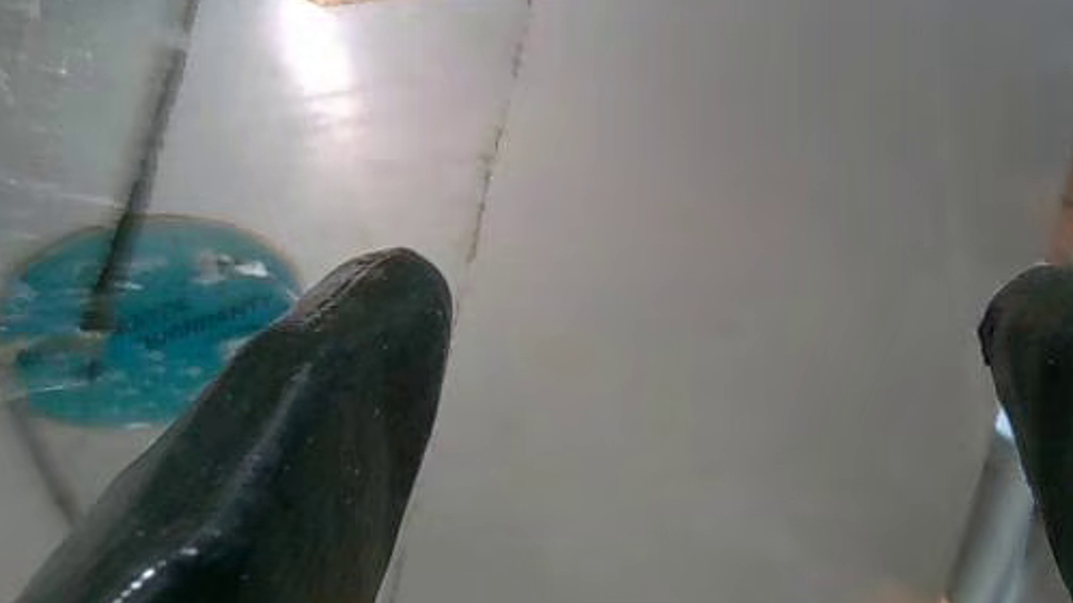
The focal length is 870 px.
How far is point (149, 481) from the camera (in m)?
0.062
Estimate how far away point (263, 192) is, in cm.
22.5
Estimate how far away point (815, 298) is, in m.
0.364
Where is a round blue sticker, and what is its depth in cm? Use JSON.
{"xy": [201, 285], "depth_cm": 22.8}
